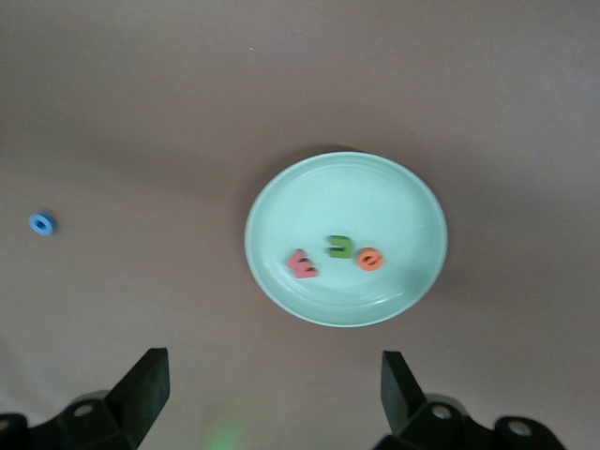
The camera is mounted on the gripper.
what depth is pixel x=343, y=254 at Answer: Pixel x=343, y=254 sits 38.3 centimetres from the camera.
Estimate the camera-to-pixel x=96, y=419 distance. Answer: The camera sees pixel x=96, y=419 at a depth of 10.2 centimetres.
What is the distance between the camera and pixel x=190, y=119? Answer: The estimated depth of pixel x=190, y=119 from the camera is 34.9 centimetres.
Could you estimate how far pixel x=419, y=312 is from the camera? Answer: From the lens, pixel x=419, y=312 is about 41.7 centimetres away.
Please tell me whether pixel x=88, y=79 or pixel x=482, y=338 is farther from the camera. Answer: From the camera's viewpoint, the farther of pixel x=88, y=79 and pixel x=482, y=338 is pixel x=482, y=338.
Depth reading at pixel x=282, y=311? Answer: Pixel x=282, y=311 has a depth from the camera of 43.6 centimetres.
